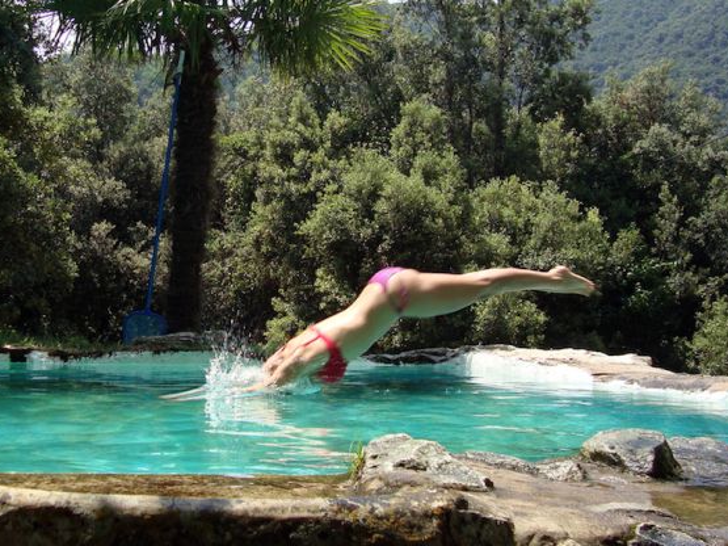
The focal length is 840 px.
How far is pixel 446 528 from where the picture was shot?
9.47 feet

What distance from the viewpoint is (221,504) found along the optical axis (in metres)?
2.70

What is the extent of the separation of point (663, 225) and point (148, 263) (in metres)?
14.9

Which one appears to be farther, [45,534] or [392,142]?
[392,142]

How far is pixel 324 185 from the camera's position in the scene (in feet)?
63.2

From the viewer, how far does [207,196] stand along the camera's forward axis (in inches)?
564

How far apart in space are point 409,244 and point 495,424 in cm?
895

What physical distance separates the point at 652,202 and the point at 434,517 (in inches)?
1003

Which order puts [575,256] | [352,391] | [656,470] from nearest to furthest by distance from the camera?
[656,470]
[352,391]
[575,256]

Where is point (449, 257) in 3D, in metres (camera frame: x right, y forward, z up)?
(1.72, 16.95, 0.30)

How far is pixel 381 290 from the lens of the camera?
506 cm

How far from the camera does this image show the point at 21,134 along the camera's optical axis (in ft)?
53.8

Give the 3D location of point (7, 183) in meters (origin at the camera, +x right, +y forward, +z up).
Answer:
(-6.56, 15.40, 1.65)

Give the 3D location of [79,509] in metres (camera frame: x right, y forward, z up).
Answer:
(-0.88, 2.58, -0.73)

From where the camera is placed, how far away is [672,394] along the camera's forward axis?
10463 millimetres

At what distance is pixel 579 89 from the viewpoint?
94.1 feet

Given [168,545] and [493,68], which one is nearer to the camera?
[168,545]

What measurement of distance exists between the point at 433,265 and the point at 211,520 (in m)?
14.4

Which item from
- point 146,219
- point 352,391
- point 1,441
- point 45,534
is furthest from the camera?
point 146,219

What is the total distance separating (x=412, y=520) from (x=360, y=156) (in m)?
16.8

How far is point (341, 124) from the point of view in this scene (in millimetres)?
21996

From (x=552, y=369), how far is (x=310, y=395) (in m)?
4.18

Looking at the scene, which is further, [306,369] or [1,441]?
[1,441]
